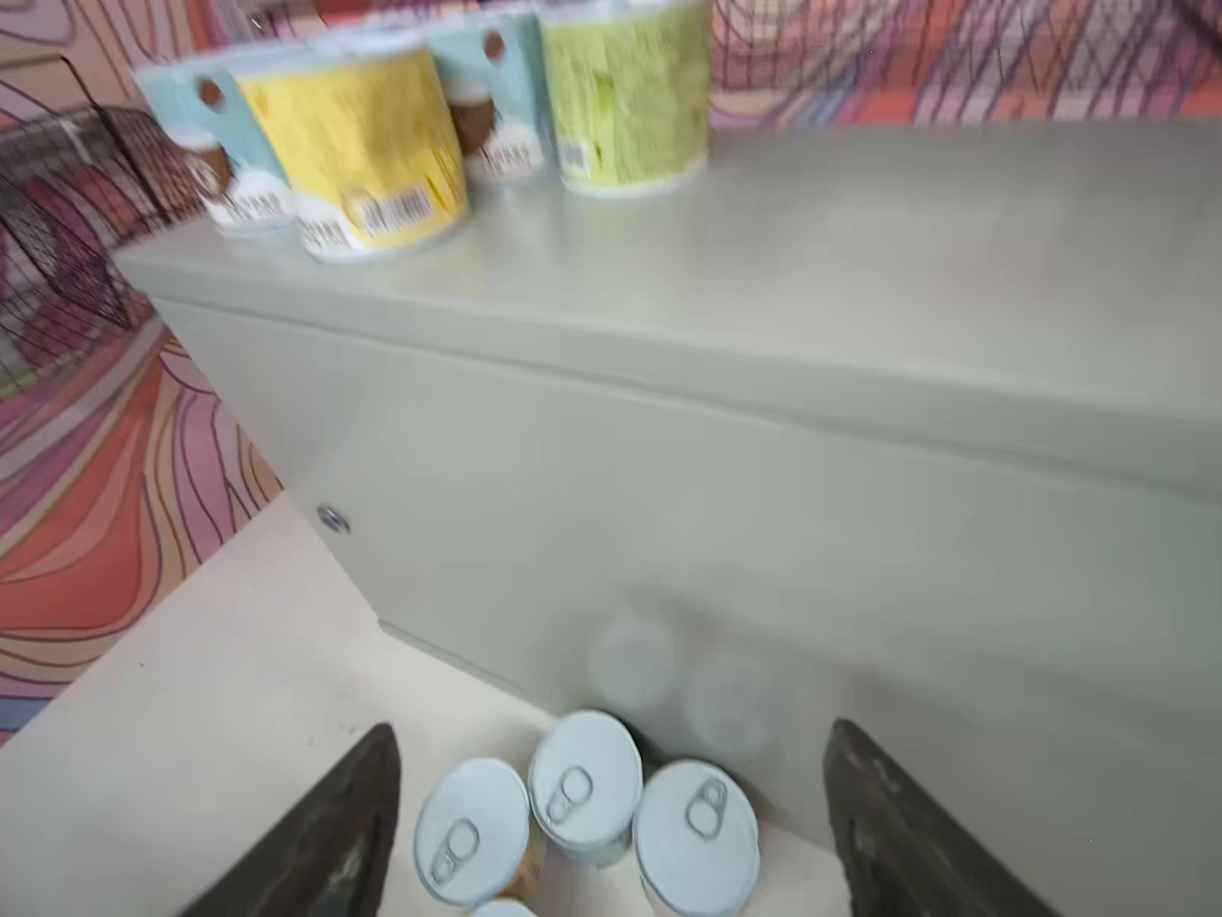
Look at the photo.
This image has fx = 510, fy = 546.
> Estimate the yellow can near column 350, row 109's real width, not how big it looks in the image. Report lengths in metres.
I'd say 0.067 m.
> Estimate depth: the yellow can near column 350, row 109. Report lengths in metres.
Roughly 0.183 m.
